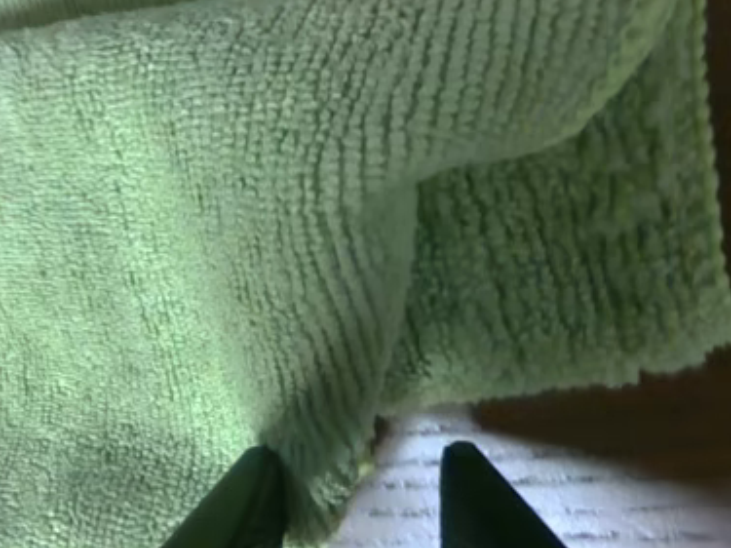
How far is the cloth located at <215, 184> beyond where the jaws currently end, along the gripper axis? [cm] 1.7 centimeters
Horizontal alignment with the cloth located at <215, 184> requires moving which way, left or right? left
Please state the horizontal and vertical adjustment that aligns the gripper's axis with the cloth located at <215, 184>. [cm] 2.0 centimeters to the left, then 4.3 centimeters up
